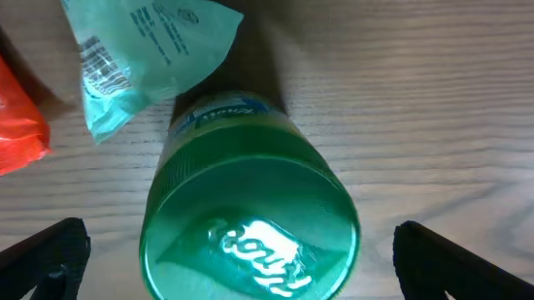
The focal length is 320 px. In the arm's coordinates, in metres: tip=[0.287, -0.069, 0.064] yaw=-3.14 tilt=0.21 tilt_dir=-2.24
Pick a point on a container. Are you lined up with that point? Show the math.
Container: pixel (251, 233)
Spot straight below the gripper: (236, 237)
Gap right in the picture ≈ 0.004 m
Gap up in the picture ≈ 0.005 m
Picture right, in the arm's axes = (cos(yaw), sin(yaw)) = (cos(-3.14), sin(-3.14)) = (-1.000, -0.002)
Picture up, in the arm's axes = (-sin(yaw), cos(yaw)) = (0.002, -1.000)
Move = gap right · picture right + gap up · picture up = 0.004 · (-1.000, -0.002) + 0.005 · (0.002, -1.000) = (-0.004, -0.005) m
Target = tip + move = (0.287, -0.069) + (-0.004, -0.005) = (0.283, -0.074) m
Length of the move = √((-0.004)² + (-0.005)²) = 0.006 m
Lined up (within 0.02 m)? 0.006 < 0.02, so yes
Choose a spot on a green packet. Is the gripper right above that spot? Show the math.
Green packet: pixel (154, 34)
Spot straight below the gripper: (236, 237)
Gap right in the picture ≈ -0.024 m
Gap up in the picture ≈ 0.058 m
Picture right, in the arm's axes = (cos(yaw), sin(yaw)) = (cos(-3.14), sin(-3.14)) = (-1.000, -0.002)
Picture up, in the arm's axes = (-sin(yaw), cos(yaw)) = (0.002, -1.000)
Move = gap right · picture right + gap up · picture up = -0.024 · (-1.000, -0.002) + 0.058 · (0.002, -1.000) = (0.024, -0.058) m
Target = tip + move = (0.287, -0.069) + (0.024, -0.058) = (0.311, -0.127) m
Length of the move = √(0.024² + (-0.058)²) = 0.063 m
Lined up (within 0.02 m)? 0.063 ≥ 0.02, so no
